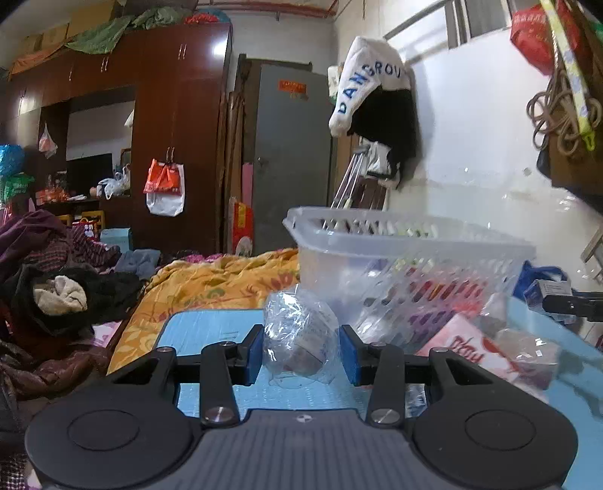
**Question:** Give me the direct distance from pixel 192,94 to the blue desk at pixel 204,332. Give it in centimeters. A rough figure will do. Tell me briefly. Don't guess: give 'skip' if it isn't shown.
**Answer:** Roughly 232 centimeters in a straight line.

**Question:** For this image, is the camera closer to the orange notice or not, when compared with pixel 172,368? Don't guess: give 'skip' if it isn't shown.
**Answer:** Nope.

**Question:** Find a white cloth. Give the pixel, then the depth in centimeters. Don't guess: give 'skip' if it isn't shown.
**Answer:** 368,81, 104 centimeters

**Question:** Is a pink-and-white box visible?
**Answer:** Yep.

